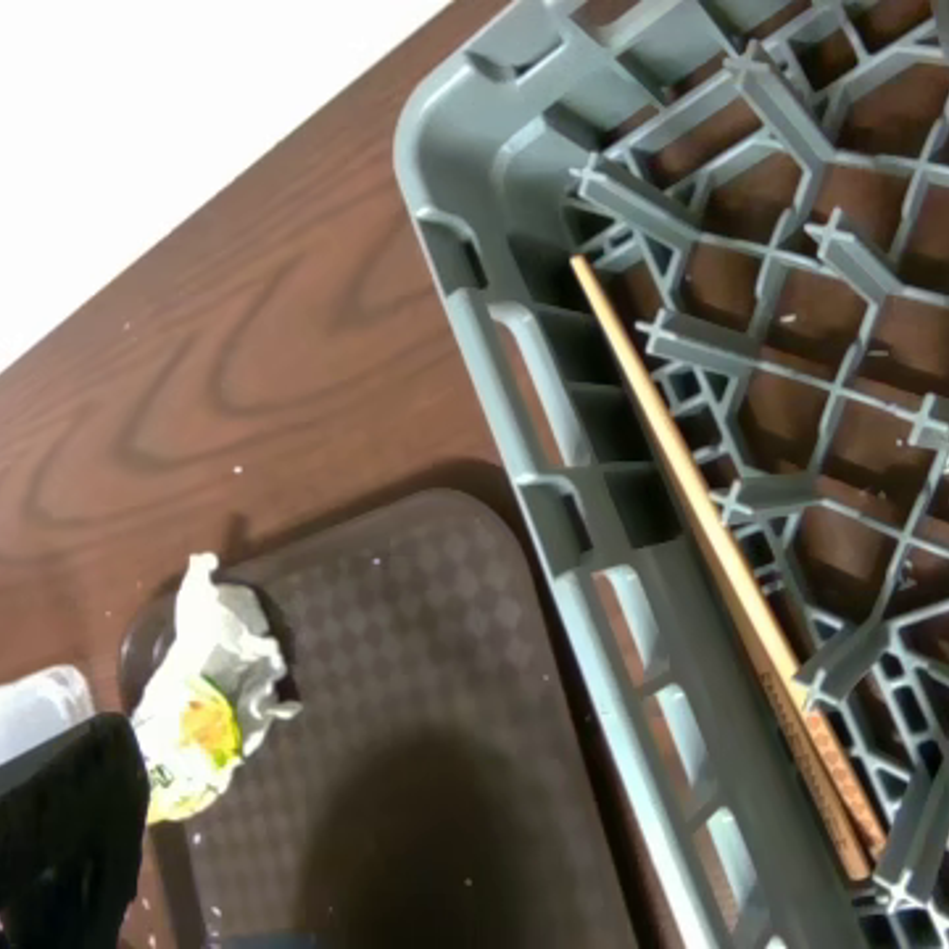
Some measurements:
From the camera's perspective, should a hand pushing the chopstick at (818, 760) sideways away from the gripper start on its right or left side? left
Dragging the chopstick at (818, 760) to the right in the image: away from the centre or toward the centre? away from the centre
